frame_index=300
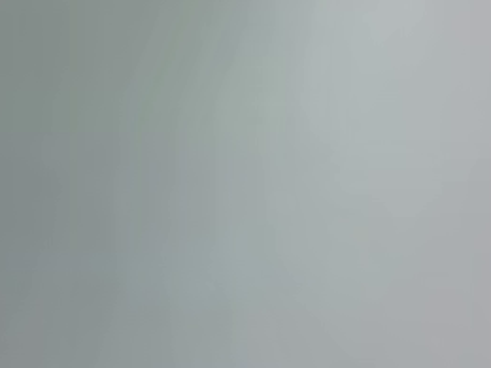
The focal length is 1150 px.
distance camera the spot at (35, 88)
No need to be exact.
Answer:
411 mm
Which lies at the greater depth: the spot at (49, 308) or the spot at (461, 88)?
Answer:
the spot at (461, 88)
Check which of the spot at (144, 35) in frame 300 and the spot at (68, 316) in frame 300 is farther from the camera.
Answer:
the spot at (144, 35) in frame 300
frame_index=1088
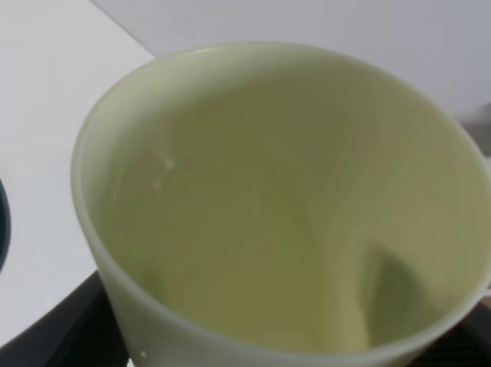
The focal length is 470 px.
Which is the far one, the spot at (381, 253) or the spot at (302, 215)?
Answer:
the spot at (302, 215)
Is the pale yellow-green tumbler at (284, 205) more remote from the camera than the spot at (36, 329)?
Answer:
yes
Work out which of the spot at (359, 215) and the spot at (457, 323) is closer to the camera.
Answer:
the spot at (457, 323)
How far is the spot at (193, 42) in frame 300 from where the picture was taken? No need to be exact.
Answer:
438 mm
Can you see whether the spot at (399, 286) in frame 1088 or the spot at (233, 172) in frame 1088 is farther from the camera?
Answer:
the spot at (233, 172) in frame 1088
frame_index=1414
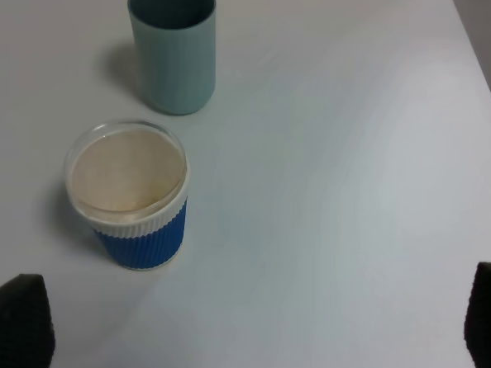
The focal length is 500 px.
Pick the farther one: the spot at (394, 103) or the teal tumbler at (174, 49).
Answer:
the spot at (394, 103)
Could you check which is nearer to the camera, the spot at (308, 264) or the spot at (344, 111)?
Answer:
the spot at (308, 264)
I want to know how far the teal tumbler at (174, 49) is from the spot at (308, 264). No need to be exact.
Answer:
193 mm
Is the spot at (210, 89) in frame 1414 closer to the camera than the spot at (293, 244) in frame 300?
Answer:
no
